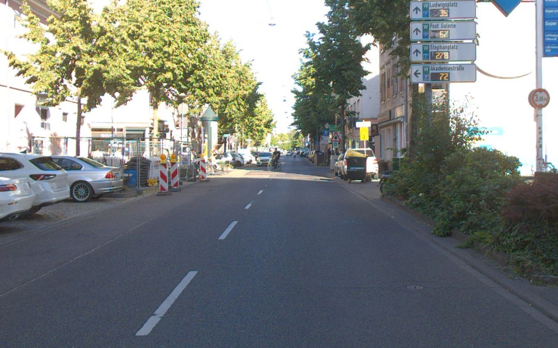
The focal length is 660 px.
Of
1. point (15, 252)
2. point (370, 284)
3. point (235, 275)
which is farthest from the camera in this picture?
point (15, 252)

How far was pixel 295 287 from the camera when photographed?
7478 mm

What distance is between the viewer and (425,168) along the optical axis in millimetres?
16008

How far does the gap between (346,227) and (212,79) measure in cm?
2400

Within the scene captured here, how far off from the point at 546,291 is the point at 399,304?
5.60 ft

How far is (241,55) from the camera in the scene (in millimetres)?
73043

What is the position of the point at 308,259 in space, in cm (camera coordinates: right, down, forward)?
(43, 117, 947)

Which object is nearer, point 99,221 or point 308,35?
point 99,221

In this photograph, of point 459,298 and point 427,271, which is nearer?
point 459,298

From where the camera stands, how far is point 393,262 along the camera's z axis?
9.30 metres

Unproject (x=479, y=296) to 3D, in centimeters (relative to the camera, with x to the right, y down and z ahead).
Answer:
(219, 128, 714)

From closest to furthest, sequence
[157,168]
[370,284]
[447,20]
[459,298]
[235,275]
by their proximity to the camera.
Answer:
[459,298] < [370,284] < [235,275] < [447,20] < [157,168]

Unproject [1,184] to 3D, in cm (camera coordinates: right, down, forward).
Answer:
(-518, 18, 1261)

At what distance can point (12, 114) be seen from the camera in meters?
29.4

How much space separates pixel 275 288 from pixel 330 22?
129ft

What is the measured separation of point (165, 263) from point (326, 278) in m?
2.43

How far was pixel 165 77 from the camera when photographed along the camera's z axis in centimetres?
3384

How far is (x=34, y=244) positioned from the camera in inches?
466

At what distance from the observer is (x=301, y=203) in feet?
64.8

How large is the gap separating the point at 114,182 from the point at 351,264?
1292 cm

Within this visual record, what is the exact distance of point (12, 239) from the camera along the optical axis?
487 inches

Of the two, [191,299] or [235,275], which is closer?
[191,299]

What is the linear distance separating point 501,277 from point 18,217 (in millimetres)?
9102
